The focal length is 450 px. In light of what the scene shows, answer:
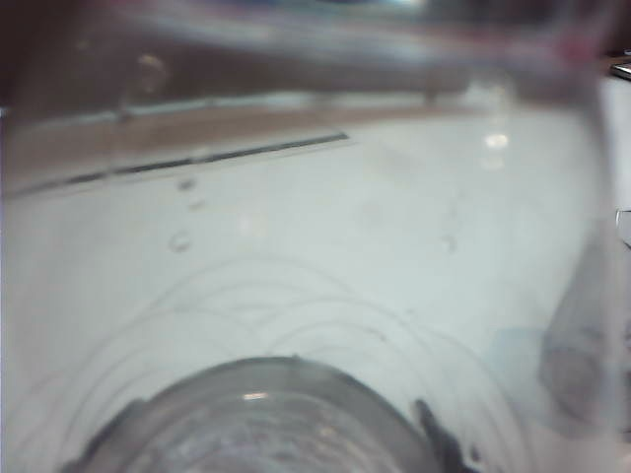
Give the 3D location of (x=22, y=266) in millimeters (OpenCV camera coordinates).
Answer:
(-211, 20, 314)

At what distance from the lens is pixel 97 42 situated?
0.44 meters

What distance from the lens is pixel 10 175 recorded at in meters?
0.37

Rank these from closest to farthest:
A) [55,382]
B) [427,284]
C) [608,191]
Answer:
[55,382]
[427,284]
[608,191]

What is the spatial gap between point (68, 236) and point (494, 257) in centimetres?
33.7

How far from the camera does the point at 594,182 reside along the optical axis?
514mm

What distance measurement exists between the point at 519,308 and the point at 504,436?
0.11m

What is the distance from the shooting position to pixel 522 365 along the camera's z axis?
276 mm

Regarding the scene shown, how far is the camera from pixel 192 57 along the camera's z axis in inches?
19.34

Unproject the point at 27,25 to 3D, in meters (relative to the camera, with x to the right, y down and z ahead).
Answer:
(-0.262, -0.188, 0.394)

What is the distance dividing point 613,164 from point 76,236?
607 millimetres

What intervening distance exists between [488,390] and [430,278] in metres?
0.10

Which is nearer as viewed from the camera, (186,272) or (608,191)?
(186,272)

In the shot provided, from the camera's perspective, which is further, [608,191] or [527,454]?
[608,191]

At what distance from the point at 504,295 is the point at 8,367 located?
1.020ft

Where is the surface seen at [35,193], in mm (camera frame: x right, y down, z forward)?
(-236, -36, 369)

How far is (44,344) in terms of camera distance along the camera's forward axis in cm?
25.8

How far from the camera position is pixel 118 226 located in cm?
37.2

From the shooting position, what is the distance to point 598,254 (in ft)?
1.28

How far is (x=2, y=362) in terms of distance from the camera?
231mm

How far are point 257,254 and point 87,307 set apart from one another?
0.420 ft

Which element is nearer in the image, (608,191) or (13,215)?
(13,215)

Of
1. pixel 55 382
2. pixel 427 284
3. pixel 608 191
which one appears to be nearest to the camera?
pixel 55 382
